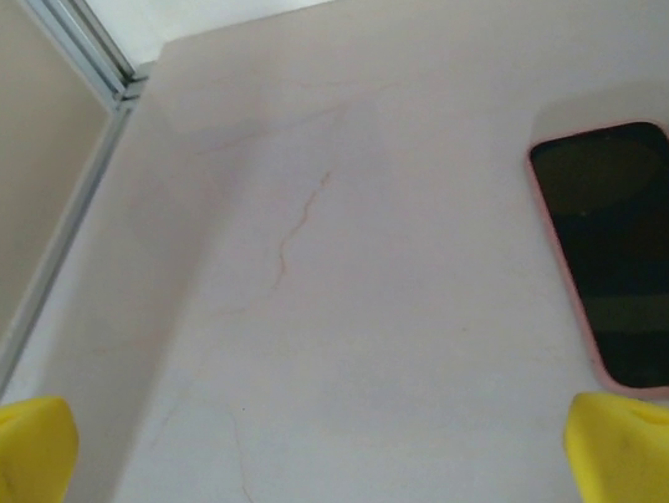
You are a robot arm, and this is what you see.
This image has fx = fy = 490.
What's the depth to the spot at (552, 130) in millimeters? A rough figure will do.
306 millimetres.
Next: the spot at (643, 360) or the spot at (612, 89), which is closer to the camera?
The spot at (643, 360).
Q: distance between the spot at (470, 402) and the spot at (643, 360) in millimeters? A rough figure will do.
74 millimetres.
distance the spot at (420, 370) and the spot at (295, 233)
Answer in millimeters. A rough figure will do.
121 millimetres.
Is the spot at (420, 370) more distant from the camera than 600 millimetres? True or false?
False.
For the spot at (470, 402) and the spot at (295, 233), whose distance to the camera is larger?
The spot at (295, 233).
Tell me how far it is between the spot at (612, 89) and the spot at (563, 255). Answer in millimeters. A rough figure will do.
136 millimetres.
